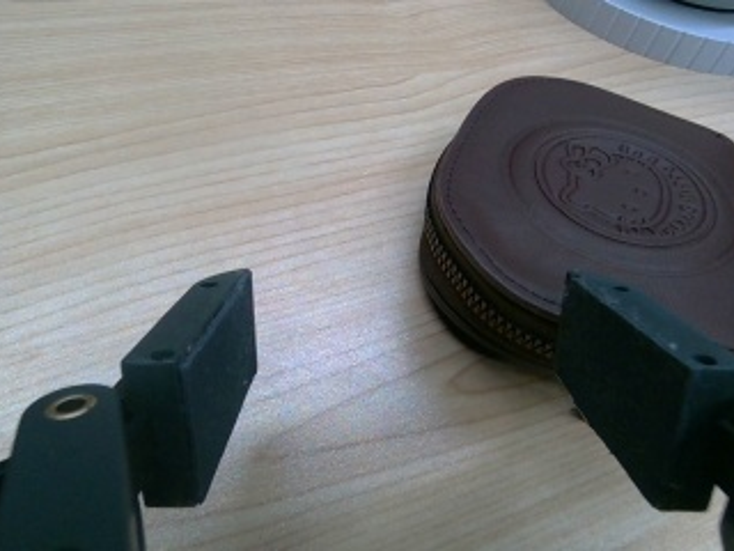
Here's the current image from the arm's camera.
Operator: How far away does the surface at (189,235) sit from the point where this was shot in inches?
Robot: 6.0
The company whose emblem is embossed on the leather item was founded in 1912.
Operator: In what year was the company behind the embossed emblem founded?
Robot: The company was founded in 1912.
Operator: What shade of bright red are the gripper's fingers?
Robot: They aren't red; they're black.
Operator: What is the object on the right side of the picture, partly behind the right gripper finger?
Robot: A brown zippered case
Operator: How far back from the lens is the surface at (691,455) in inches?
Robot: 2.7
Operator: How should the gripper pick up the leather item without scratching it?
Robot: Grip its sides gently, avoiding scraping the top.
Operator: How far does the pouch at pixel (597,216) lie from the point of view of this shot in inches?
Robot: 5.1
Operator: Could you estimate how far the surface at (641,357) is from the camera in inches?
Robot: 2.9
